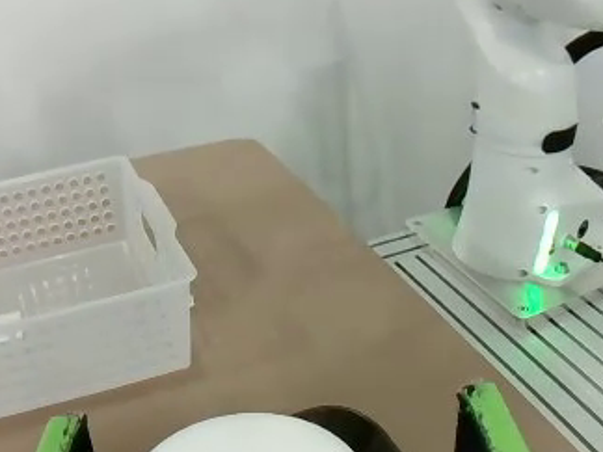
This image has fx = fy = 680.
which nearer the surface at (326,39) or the surface at (216,335) = the surface at (216,335)
which nearer the surface at (345,138) or the surface at (386,315) = the surface at (386,315)
which nearer the surface at (384,199) or the surface at (293,289) = the surface at (293,289)
